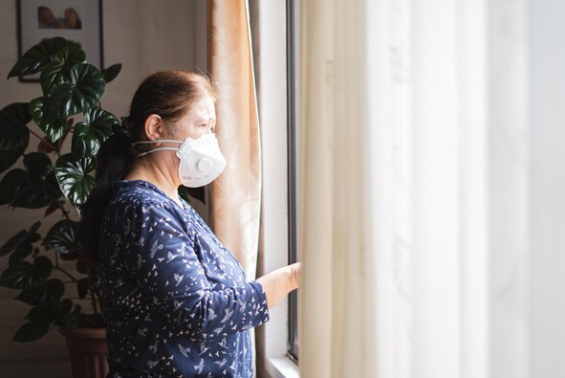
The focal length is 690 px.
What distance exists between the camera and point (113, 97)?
3439mm

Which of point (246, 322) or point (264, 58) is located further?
point (264, 58)

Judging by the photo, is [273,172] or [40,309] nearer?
[273,172]

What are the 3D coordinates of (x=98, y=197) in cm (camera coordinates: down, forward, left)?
(2, 155, 41)

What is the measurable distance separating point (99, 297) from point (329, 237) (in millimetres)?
1702

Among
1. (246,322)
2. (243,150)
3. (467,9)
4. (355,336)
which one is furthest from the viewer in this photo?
(243,150)

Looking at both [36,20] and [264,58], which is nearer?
[264,58]

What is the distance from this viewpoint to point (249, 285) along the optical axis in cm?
140

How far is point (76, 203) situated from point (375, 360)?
1611mm

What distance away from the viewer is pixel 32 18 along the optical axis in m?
3.33

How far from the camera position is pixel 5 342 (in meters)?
3.39

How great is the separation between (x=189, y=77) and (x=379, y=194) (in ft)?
2.36

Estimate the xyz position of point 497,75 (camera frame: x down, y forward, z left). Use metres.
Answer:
(-0.12, 0.74, -0.23)

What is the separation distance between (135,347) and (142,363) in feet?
0.12

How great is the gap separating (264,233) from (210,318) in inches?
38.8

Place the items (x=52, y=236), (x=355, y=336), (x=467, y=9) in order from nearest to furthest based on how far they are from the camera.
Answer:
(x=467, y=9) → (x=355, y=336) → (x=52, y=236)

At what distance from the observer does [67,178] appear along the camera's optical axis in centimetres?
240

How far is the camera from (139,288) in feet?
4.58

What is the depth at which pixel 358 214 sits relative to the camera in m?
1.02

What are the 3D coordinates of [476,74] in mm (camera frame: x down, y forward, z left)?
(-133, 804, -224)

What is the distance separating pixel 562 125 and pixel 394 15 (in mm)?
350

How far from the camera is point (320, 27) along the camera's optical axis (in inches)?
45.2

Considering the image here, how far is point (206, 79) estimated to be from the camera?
1.60 meters
